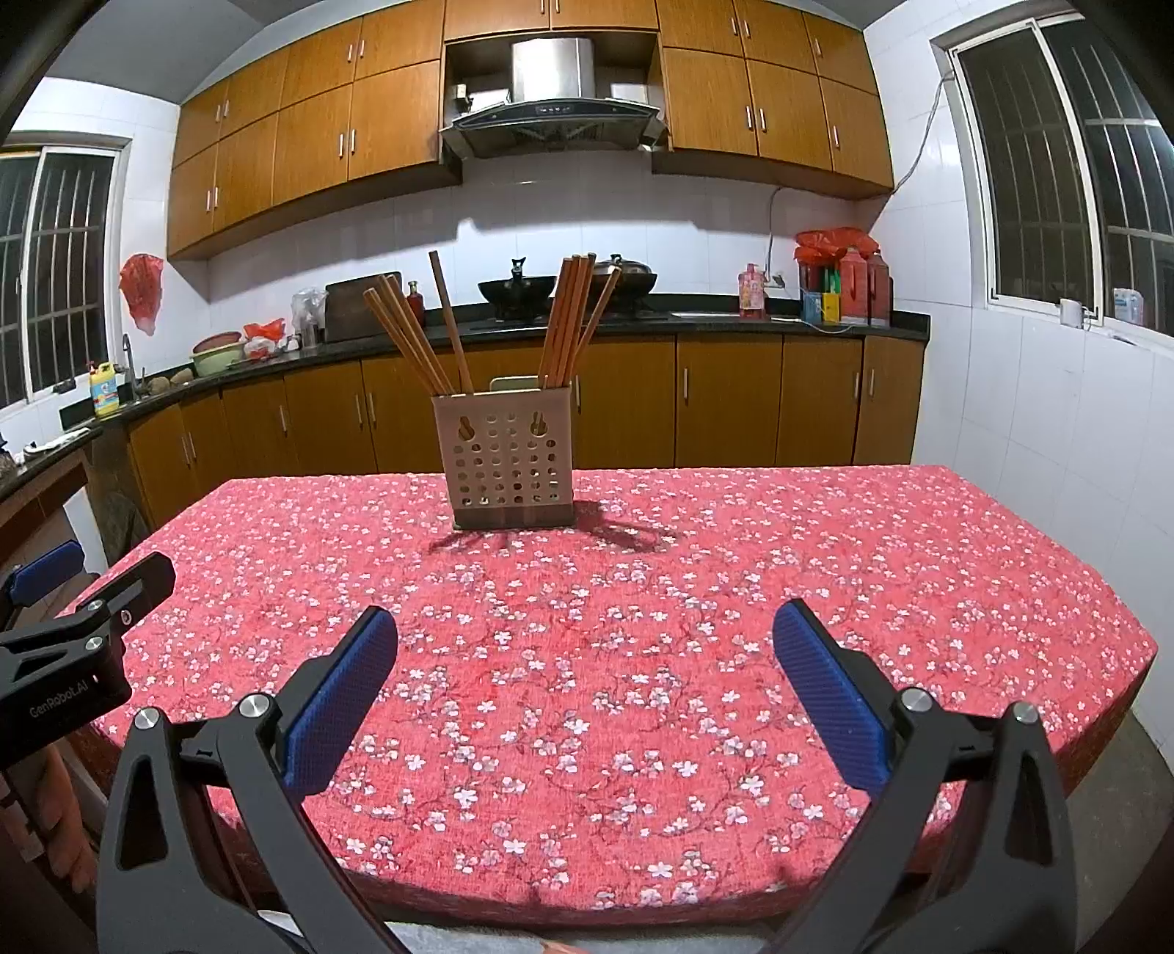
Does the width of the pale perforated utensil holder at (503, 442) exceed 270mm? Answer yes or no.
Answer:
No
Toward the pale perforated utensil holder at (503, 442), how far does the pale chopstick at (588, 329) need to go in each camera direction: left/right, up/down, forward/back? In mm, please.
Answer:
left: 81; down: 96; forward: 42
